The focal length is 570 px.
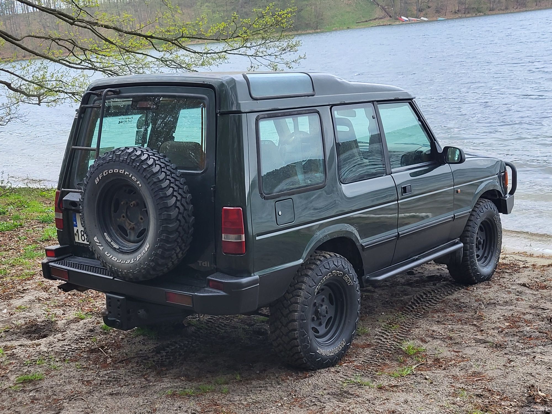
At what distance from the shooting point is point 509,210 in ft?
19.5

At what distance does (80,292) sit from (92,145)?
2039 millimetres

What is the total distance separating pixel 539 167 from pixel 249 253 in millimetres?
13938

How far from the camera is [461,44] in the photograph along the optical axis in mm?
53656

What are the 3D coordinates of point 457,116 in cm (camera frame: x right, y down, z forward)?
(785, -390, 2450)

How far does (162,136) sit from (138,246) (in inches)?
29.2

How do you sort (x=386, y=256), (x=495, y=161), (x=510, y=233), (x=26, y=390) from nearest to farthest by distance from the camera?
1. (x=26, y=390)
2. (x=386, y=256)
3. (x=495, y=161)
4. (x=510, y=233)

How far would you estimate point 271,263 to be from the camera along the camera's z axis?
347 cm

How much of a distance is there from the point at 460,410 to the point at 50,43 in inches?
391

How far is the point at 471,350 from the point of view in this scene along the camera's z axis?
13.4 feet

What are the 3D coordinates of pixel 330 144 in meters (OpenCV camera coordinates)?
(0.39, -0.44, 3.99)

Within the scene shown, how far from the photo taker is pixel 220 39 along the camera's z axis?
34.4ft

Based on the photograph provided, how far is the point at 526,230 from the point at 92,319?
7840mm

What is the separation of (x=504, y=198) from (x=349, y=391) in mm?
3295

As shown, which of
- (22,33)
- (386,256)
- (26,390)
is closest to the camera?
(26,390)

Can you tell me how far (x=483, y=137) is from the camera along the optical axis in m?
20.4

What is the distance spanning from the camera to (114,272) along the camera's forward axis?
348 cm

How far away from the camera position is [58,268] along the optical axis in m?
3.92

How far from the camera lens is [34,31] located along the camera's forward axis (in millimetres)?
10750

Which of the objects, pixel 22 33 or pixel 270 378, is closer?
pixel 270 378

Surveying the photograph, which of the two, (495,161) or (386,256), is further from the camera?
(495,161)

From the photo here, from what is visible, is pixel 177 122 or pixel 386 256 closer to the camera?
pixel 177 122

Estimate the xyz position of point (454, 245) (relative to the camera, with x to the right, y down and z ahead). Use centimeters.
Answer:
(168, 36, 532)
